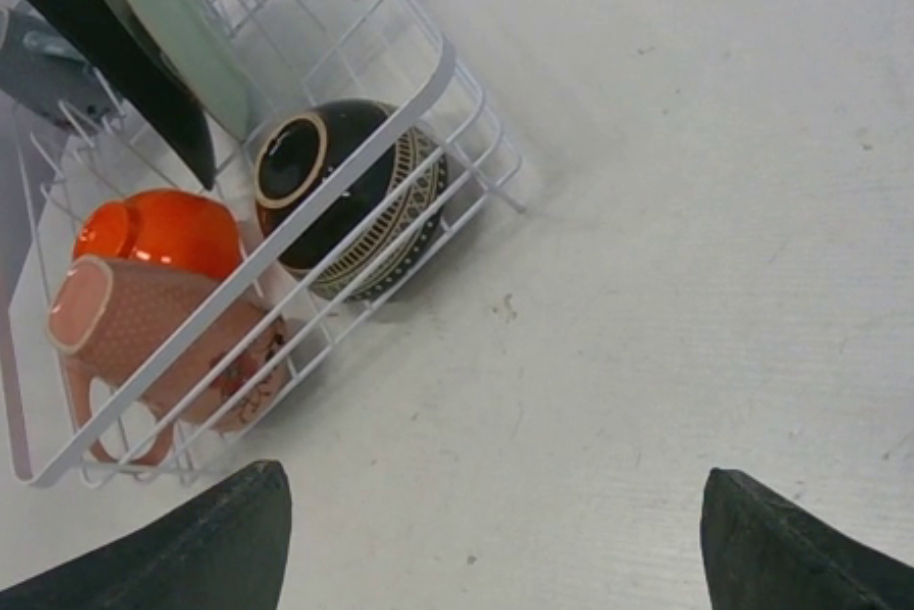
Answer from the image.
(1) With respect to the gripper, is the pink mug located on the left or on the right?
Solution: Left
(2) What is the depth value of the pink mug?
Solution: 425 mm
